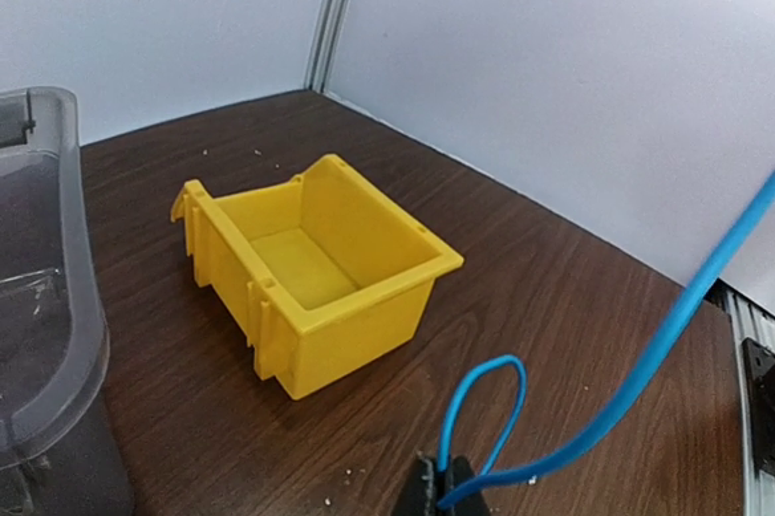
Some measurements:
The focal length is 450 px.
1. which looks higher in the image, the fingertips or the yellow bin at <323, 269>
the yellow bin at <323, 269>
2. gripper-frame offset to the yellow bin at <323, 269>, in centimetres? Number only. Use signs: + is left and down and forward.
[+9.2, +7.2, +23.9]
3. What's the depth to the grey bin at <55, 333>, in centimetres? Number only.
20.8
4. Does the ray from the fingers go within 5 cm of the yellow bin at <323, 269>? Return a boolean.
false
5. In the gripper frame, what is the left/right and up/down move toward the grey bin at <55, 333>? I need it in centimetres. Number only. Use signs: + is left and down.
[+24.4, +5.1]
